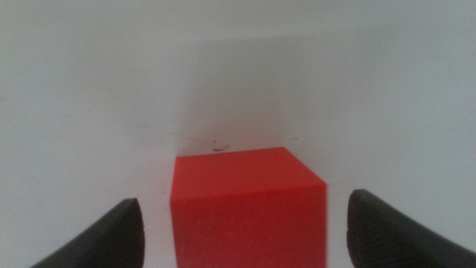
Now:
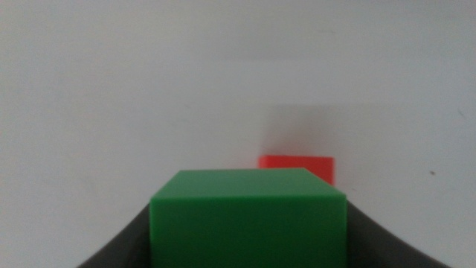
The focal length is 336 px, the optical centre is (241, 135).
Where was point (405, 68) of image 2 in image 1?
out of view
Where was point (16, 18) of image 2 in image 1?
out of view
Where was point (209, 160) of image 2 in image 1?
[77, 180]
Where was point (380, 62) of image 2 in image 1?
out of view
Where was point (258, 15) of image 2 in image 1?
out of view
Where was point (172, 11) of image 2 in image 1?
out of view
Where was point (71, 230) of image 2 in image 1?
out of view
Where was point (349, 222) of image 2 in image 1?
on the gripper
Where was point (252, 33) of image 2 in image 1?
out of view
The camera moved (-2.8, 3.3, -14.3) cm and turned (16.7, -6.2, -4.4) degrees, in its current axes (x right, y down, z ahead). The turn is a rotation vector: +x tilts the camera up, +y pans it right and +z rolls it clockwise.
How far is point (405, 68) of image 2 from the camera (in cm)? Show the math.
Same point in image 1: out of view, so can't triangulate
Estimated depth ≈ 29.3 cm
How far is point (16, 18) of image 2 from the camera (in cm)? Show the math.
Same point in image 1: out of view, so can't triangulate
Estimated depth ≈ 28.2 cm
